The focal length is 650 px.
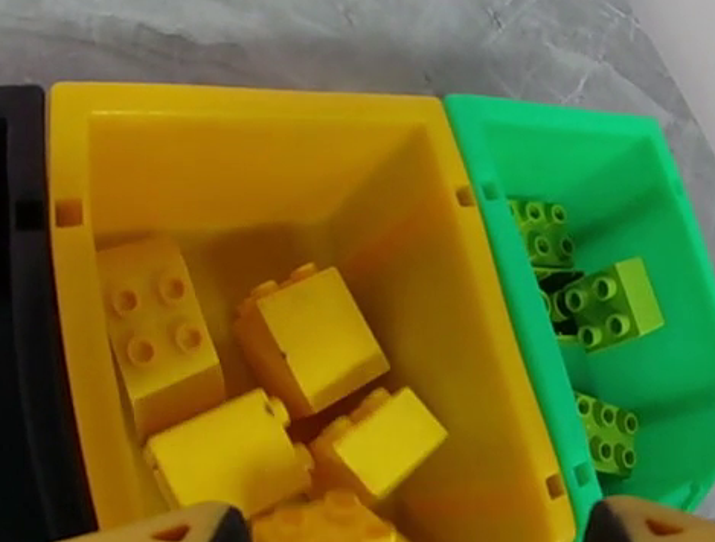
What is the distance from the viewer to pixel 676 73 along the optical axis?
1.616ft

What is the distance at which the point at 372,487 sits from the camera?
0.582ft

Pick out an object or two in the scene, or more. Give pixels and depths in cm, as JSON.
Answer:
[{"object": "green legos", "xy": [605, 303], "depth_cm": 24.7}, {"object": "yellow bin", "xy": [241, 110], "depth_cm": 16.3}, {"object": "green bin", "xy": [561, 127], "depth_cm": 22.2}]

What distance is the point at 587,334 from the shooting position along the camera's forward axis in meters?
0.256

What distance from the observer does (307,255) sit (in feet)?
0.799

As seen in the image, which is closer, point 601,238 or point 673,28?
point 601,238

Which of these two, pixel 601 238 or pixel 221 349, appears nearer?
pixel 221 349

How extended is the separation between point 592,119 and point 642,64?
24.0 centimetres

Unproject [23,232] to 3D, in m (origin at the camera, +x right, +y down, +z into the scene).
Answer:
(-0.074, -0.007, 0.126)

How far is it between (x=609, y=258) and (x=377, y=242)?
0.397 feet

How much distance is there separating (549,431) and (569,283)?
0.115 metres

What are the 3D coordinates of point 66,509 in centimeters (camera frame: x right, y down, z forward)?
(-6.0, 4.9, 11.2)

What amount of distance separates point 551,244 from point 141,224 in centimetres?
17.3

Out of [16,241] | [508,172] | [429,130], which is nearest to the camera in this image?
[16,241]

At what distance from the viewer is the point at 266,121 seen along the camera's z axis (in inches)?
6.58

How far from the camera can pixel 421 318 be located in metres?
0.204

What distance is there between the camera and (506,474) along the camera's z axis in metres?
0.175

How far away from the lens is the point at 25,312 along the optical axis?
0.397 ft
